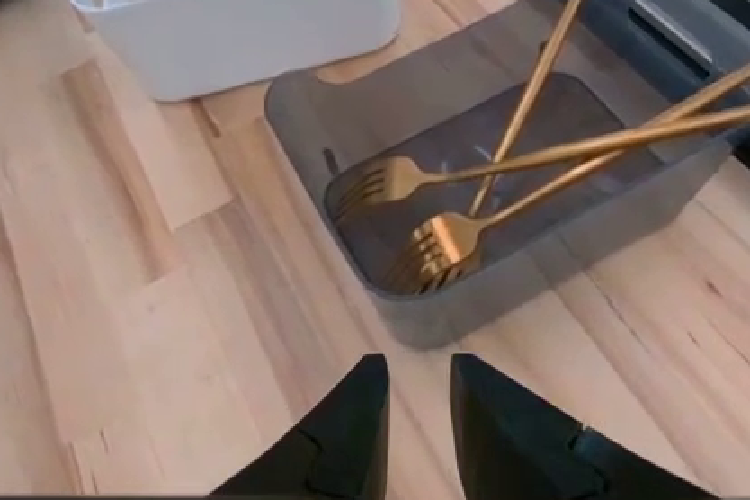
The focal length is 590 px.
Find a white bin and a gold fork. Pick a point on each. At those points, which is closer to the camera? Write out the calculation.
White bin: at (297, 11), depth ~ 33.6 cm
Gold fork: at (437, 256), depth ~ 28.0 cm
Depths: 28.0 < 33.6
Closer to the camera: gold fork
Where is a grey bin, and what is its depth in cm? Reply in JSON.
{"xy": [653, 40], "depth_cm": 29.0}
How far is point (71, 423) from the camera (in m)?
0.30
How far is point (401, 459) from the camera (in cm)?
26.9
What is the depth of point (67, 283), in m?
0.34
